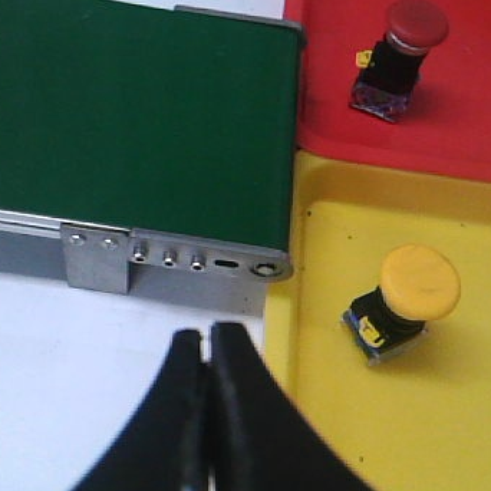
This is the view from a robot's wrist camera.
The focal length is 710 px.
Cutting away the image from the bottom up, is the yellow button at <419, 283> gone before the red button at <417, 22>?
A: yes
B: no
A
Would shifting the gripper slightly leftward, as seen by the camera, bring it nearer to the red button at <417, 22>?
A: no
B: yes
A
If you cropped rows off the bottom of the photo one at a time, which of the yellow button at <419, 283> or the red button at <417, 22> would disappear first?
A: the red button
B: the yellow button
B
